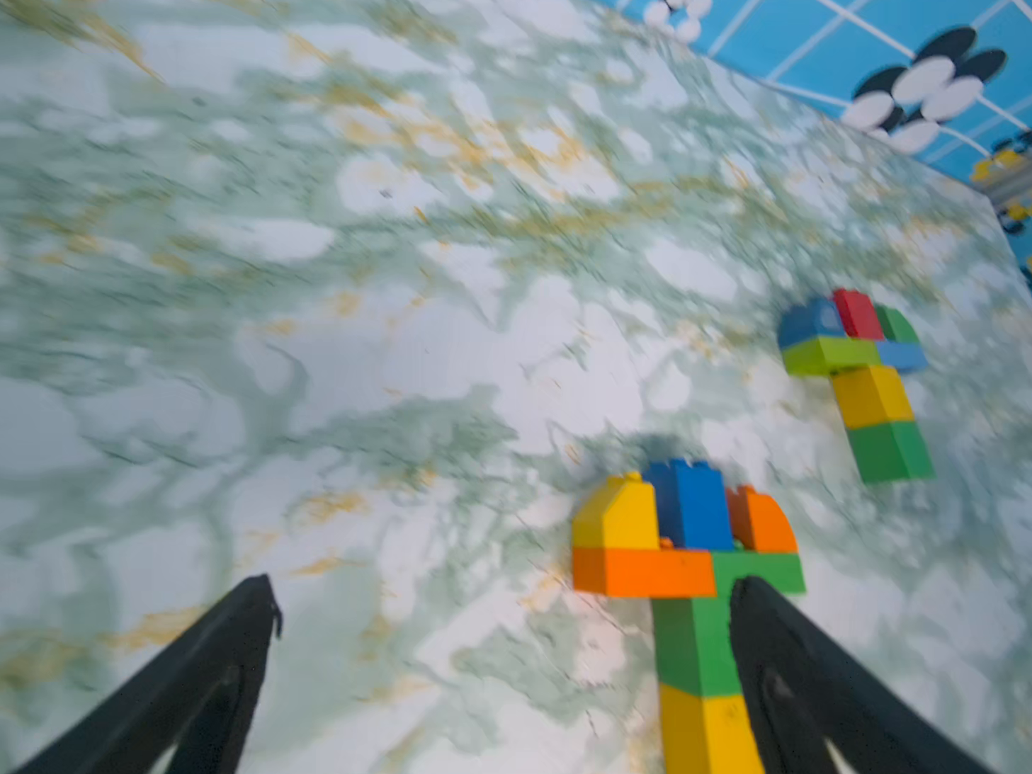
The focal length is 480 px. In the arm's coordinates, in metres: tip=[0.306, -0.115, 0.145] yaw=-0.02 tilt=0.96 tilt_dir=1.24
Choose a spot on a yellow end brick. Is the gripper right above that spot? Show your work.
Yellow end brick: pixel (619, 513)
Going straight down, the gripper lands at: (365, 581)
Gap right in the picture ≈ 0.115 m
Gap up in the picture ≈ 0.027 m
Picture right, in the arm's axes = (cos(yaw), sin(yaw)) = (cos(-0.02), sin(-0.02)) = (1.000, -0.020)
Picture up, in the arm's axes = (-sin(yaw), cos(yaw)) = (0.020, 1.000)
Move = gap right · picture right + gap up · picture up = 0.115 · (1.000, -0.020) + 0.027 · (0.020, 1.000) = (0.116, 0.025) m
Target = tip + move = (0.306, -0.115) + (0.116, 0.025) = (0.422, -0.090) m
Distance to move = √(0.116² + 0.025²) = 0.119 m
Lined up (within 0.02 m)? 0.119 ≥ 0.02, so no
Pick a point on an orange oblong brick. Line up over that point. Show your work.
Orange oblong brick: pixel (623, 573)
Going straight down, the gripper lands at: (365, 581)
Gap right in the picture ≈ 0.116 m
Gap up in the picture ≈ 0.002 m
Picture right, in the arm's axes = (cos(yaw), sin(yaw)) = (cos(-0.02), sin(-0.02)) = (1.000, -0.020)
Picture up, in the arm's axes = (-sin(yaw), cos(yaw)) = (0.020, 1.000)
Move = gap right · picture right + gap up · picture up = 0.116 · (1.000, -0.020) + 0.002 · (0.020, 1.000) = (0.116, 0.000) m
Target = tip + move = (0.306, -0.115) + (0.116, 0.000) = (0.422, -0.115) m
Distance to move = √(0.116² + 0.000²) = 0.116 m
Lined up before moving (within 0.02 m)? 0.116 ≥ 0.02, so no
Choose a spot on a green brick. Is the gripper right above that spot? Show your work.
Green brick: pixel (888, 445)
Going straight down, the gripper lands at: (365, 581)
Gap right in the picture ≈ 0.351 m
Gap up in the picture ≈ 0.077 m
Picture right, in the arm's axes = (cos(yaw), sin(yaw)) = (cos(-0.02), sin(-0.02)) = (1.000, -0.020)
Picture up, in the arm's axes = (-sin(yaw), cos(yaw)) = (0.020, 1.000)
Move = gap right · picture right + gap up · picture up = 0.351 · (1.000, -0.020) + 0.077 · (0.020, 1.000) = (0.353, 0.070) m
Target = tip + move = (0.306, -0.115) + (0.353, 0.070) = (0.659, -0.045) m
Distance to move = √(0.353² + 0.070²) = 0.360 m
Lined up (within 0.02 m)? 0.360 ≥ 0.02, so no
